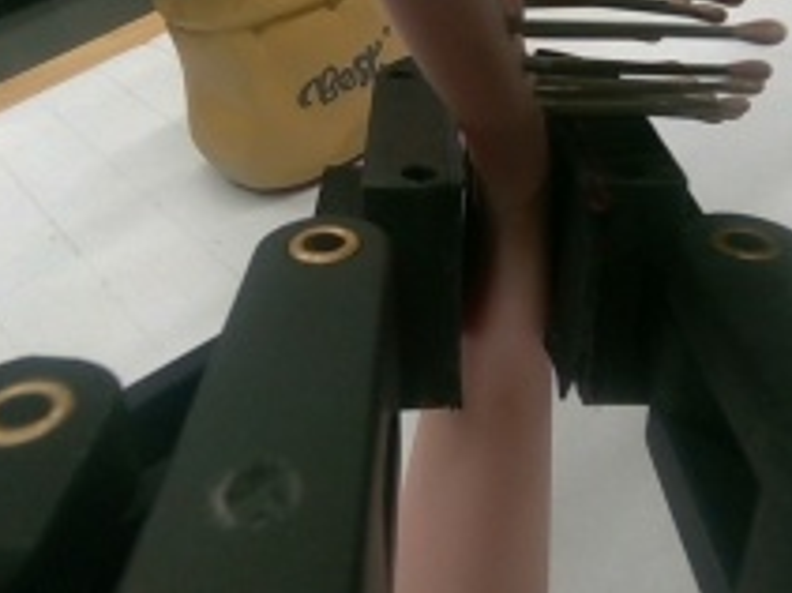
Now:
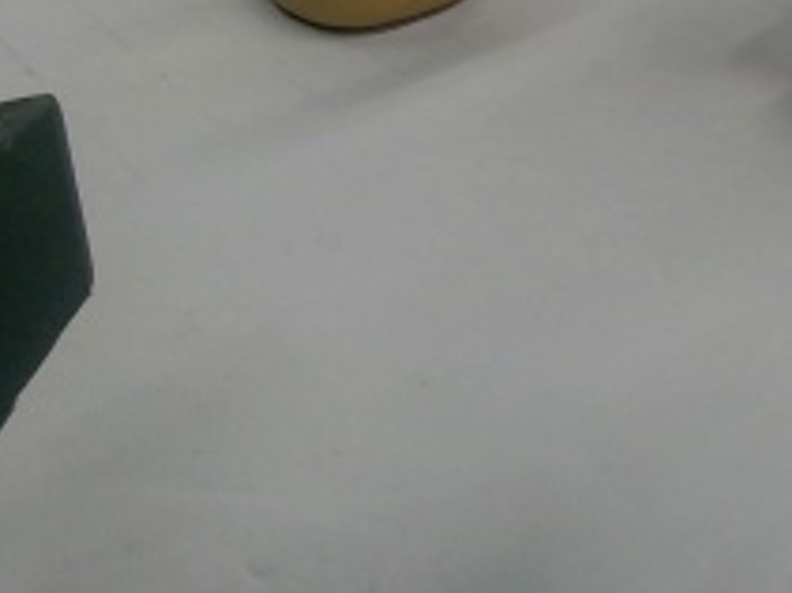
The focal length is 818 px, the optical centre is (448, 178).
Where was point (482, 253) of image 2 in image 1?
hidden
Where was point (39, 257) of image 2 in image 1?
on the gripper
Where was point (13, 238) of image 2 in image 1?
on the gripper
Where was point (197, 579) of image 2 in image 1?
out of view
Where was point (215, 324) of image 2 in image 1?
out of view
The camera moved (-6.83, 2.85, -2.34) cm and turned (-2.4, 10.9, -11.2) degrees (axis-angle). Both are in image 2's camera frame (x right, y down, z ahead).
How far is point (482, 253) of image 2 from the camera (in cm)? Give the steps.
In image 1: hidden, so can't triangulate
Depth ≈ 19.8 cm
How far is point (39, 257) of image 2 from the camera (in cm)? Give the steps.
In image 1: it moves with the camera, so can't triangulate
Depth ≈ 7.7 cm
